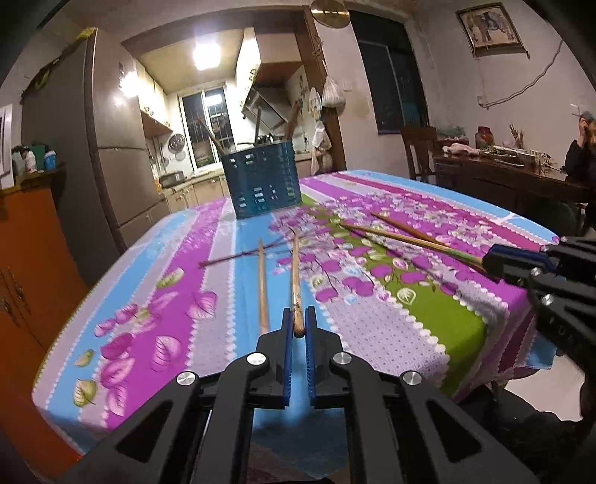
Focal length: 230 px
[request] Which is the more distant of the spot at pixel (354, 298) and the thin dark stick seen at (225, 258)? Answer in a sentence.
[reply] That would be the thin dark stick seen at (225, 258).
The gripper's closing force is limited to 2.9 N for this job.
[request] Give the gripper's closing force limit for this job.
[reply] 2.9 N
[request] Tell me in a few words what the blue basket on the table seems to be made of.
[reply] Blue plastic
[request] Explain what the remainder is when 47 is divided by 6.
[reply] The remainder is 5, because 6 times 7 is 42 and 47 minus 42 is 5.
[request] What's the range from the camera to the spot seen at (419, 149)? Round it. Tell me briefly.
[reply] Looks like 1.73m.
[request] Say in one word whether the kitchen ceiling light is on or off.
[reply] On
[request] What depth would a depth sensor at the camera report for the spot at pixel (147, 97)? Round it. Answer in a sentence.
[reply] I'd estimate 1.64m.
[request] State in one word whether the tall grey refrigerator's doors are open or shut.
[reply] Shut
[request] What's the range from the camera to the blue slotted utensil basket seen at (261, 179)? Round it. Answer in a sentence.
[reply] It's 0.44m away.
